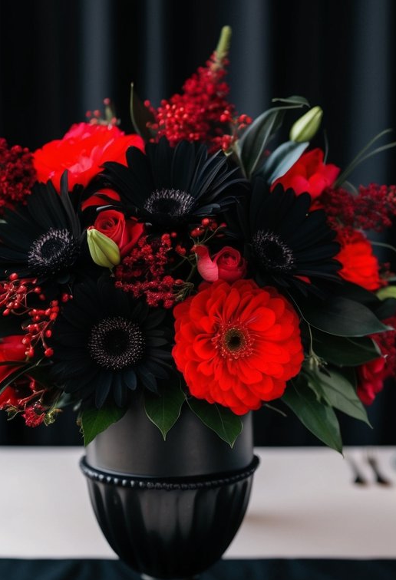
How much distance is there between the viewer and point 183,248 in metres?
0.79

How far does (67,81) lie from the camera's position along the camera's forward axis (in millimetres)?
2510

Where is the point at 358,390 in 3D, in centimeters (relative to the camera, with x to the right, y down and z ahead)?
(15, 10, 91)

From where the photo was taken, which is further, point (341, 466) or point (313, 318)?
point (341, 466)

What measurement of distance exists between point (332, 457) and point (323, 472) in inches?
2.7

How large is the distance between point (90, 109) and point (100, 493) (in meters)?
1.73

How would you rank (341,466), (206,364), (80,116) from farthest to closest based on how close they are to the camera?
(80,116) > (341,466) > (206,364)

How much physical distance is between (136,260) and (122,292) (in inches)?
1.2

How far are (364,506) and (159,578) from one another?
16.4 inches

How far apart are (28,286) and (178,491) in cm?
23

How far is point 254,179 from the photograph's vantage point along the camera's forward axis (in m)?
0.82

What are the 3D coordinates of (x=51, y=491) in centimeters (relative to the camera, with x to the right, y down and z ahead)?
(-20, 27, 129)

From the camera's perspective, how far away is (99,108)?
2.45m

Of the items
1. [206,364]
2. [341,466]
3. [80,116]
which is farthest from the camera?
[80,116]

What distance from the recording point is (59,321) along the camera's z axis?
80cm

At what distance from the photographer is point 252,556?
42.8 inches

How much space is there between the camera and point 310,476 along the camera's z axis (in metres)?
1.37

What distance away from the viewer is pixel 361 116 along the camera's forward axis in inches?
101

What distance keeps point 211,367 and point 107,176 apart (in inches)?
7.3

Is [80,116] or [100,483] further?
[80,116]

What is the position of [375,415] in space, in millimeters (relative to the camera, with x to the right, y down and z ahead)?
(493, 348, 2665)

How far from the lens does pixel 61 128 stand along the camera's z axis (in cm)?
252
